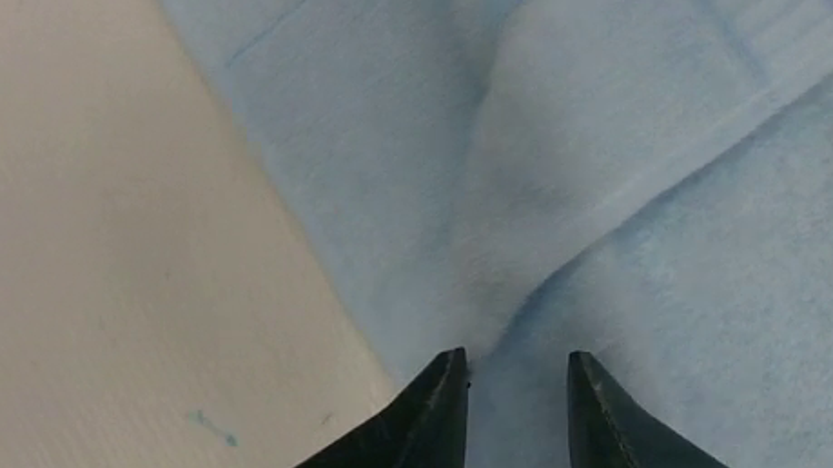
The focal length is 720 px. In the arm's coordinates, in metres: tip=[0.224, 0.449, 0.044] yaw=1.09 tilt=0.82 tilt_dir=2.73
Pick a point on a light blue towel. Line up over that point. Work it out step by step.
Light blue towel: pixel (607, 95)
Where the gripper would land: (525, 349)
Offset right in the picture ≈ 0.020 m
Offset up in the picture ≈ 0.060 m
Picture right, in the arm's axes = (cos(yaw), sin(yaw)) = (cos(1.09), sin(1.09)) = (0.462, 0.887)
Picture up, in the arm's axes = (-sin(yaw), cos(yaw)) = (-0.887, 0.462)
Move = offset right × picture right + offset up × picture up = 0.020 × (0.462, 0.887) + 0.060 × (-0.887, 0.462) = (-0.044, 0.045) m
New position = tip + move = (0.224, 0.449) + (-0.044, 0.045) = (0.180, 0.494) m
Distance to move = √((-0.044)² + 0.045²) = 0.063 m
Already lined up (within 0.02 m)? 0.063 ≥ 0.02, so no
